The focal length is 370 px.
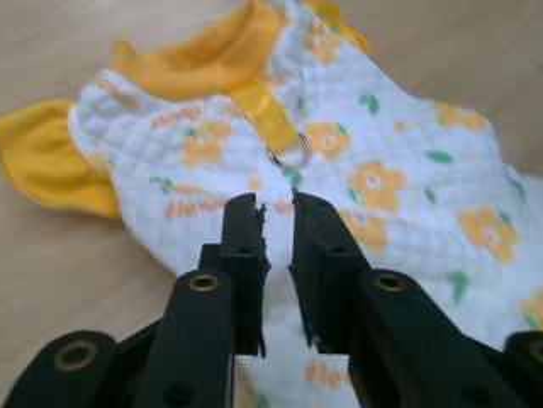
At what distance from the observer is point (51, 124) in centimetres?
17.1

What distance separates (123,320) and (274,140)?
4.72 inches

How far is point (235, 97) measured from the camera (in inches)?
8.27

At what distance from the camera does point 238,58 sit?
8.54 inches

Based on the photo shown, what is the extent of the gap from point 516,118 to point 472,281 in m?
0.142

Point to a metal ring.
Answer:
(289, 153)

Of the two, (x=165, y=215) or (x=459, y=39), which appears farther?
(x=459, y=39)

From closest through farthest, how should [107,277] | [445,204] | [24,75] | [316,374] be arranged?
[316,374]
[107,277]
[445,204]
[24,75]

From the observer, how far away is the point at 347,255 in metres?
0.074

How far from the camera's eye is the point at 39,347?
0.485ft

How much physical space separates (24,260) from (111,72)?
104 mm

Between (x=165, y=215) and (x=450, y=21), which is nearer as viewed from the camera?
(x=165, y=215)

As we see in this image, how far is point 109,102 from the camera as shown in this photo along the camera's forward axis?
18.1 cm

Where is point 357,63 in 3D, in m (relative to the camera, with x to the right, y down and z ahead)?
(0.055, -0.091, 0.245)

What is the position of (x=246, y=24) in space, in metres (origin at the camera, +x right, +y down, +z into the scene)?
(-0.015, -0.108, 0.221)

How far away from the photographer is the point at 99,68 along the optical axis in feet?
0.814

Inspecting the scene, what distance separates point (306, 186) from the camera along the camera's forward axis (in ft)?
0.651

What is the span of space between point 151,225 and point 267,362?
73 millimetres
